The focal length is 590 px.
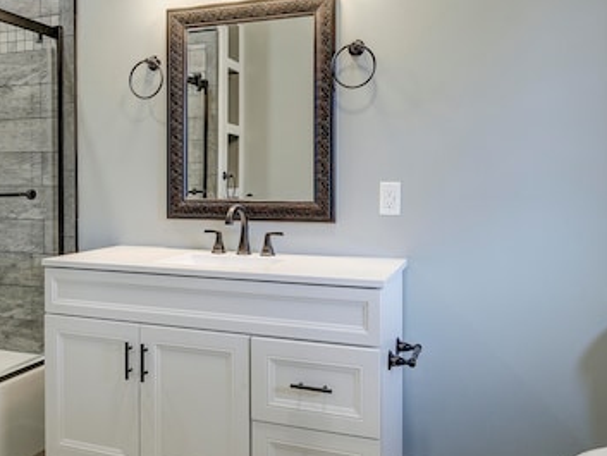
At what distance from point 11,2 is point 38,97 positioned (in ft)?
1.66

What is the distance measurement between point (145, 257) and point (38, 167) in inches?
33.6

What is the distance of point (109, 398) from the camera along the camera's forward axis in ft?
6.78

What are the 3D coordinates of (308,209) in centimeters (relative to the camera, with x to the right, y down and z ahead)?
(2, -7, 228)

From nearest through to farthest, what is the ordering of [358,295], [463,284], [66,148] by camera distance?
[358,295] → [463,284] → [66,148]

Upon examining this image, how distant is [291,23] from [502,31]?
767 mm

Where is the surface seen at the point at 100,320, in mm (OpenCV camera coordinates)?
(-716, 325, 2060)

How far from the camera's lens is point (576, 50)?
2003 mm

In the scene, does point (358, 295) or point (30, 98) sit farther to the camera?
point (30, 98)

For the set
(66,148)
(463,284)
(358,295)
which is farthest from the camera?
(66,148)

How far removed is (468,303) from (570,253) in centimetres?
37

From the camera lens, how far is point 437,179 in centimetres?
215

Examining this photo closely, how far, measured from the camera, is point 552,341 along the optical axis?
209cm

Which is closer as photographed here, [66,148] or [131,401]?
[131,401]

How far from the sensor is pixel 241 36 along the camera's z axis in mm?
2321

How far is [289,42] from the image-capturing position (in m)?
2.26

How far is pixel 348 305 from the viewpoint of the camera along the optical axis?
180 cm

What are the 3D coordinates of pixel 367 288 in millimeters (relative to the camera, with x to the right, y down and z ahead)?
(185, 175, 1771)

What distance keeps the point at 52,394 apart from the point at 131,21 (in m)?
1.56

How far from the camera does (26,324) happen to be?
2719 mm

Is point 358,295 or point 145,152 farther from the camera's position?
point 145,152

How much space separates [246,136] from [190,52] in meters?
0.44

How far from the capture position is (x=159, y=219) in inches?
98.7
